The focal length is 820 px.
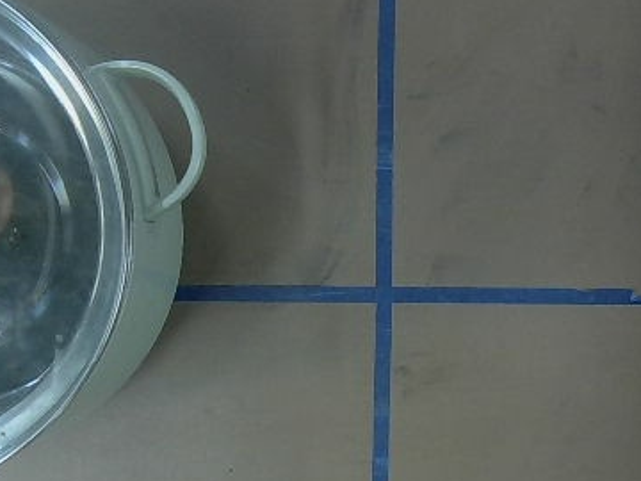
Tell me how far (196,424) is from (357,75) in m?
0.23

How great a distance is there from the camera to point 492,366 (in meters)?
0.50

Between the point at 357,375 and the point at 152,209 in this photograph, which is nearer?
the point at 152,209

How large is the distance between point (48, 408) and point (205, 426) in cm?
14.1

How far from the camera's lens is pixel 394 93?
0.50m

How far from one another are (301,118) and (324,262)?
8.8cm

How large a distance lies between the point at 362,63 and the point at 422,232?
0.11m

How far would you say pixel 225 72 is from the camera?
50.3 centimetres

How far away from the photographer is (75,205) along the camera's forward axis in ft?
1.36

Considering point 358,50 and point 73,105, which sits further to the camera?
point 358,50

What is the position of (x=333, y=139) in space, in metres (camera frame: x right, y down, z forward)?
(0.008, -0.060, 0.502)

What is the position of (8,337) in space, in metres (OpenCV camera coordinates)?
(-0.158, 0.050, 0.423)

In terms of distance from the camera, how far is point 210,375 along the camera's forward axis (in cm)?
50.2

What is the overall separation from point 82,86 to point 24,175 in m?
0.09

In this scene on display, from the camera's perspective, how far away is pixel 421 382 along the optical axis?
0.50m

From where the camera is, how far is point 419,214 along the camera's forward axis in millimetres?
501

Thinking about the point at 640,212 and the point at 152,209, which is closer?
the point at 152,209

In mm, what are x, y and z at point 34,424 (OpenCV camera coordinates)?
(-130, 84, 377)

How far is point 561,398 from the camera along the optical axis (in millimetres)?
499

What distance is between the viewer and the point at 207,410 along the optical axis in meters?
0.50

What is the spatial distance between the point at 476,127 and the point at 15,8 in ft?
0.86
